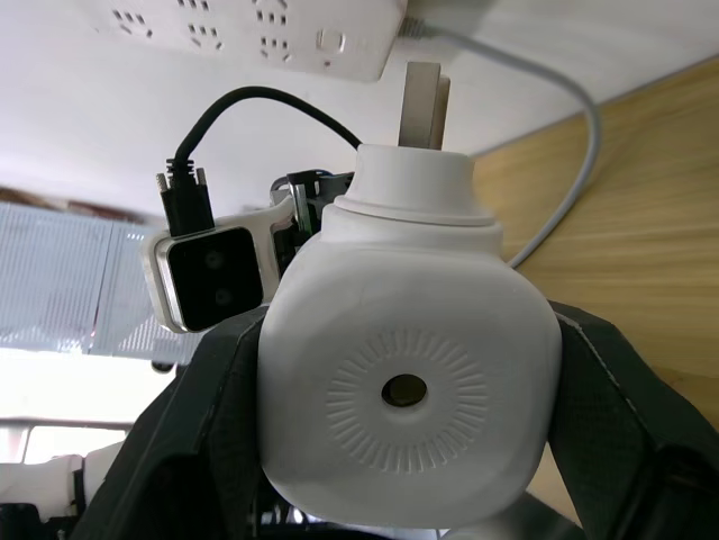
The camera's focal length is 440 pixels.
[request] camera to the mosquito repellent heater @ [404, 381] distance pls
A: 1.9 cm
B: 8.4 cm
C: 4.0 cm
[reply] B: 8.4 cm
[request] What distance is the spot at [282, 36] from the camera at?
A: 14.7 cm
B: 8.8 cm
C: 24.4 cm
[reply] C: 24.4 cm
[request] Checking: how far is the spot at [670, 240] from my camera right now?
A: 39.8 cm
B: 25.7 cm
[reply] B: 25.7 cm
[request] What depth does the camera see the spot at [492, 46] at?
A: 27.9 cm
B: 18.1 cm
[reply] A: 27.9 cm
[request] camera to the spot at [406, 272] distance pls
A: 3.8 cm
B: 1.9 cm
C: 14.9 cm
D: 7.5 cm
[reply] D: 7.5 cm
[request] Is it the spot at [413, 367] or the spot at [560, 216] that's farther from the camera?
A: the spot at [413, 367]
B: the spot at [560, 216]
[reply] B: the spot at [560, 216]
